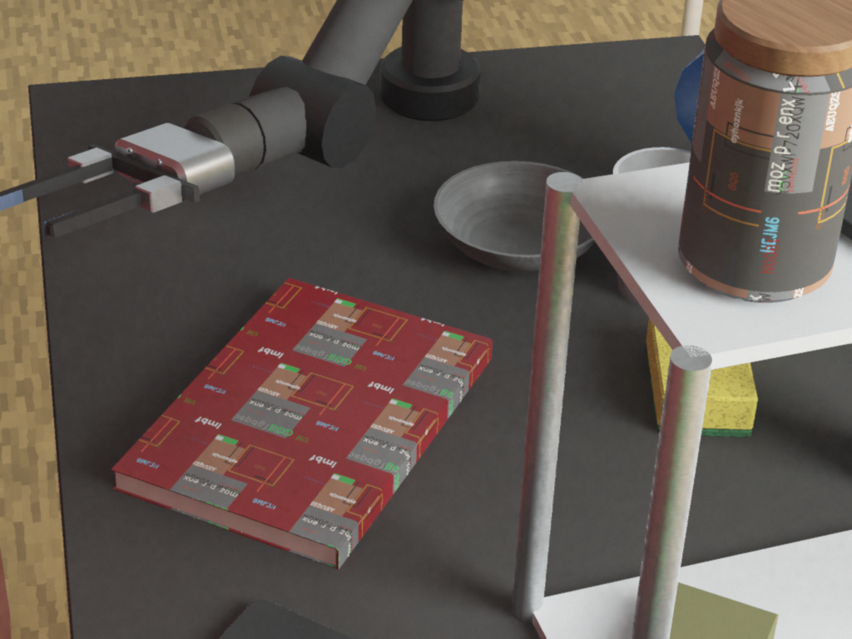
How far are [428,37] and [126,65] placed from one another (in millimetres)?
1560

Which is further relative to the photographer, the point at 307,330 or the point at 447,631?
the point at 307,330

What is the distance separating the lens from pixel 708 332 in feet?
2.833

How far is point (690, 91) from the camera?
1.406 m

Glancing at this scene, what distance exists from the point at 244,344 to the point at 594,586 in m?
0.331

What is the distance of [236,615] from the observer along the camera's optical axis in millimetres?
1145

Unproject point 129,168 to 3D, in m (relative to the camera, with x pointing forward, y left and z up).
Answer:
(1.339, 0.215, 0.110)

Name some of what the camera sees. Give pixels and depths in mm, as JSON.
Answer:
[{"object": "bowl", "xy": [500, 214], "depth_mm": 1506}, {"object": "book", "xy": [305, 421], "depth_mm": 1268}]

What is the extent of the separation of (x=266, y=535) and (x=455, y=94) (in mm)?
558

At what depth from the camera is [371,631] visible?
1.137 m

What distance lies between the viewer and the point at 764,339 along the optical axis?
861 millimetres

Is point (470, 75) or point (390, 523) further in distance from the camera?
point (470, 75)

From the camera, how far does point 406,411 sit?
1280 mm

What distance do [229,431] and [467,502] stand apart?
16.9 centimetres

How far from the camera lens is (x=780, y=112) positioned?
2.676ft

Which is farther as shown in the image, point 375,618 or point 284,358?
point 284,358

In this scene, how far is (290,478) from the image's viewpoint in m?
1.221

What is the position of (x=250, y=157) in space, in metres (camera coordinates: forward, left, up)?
(1.371, 0.131, 0.120)
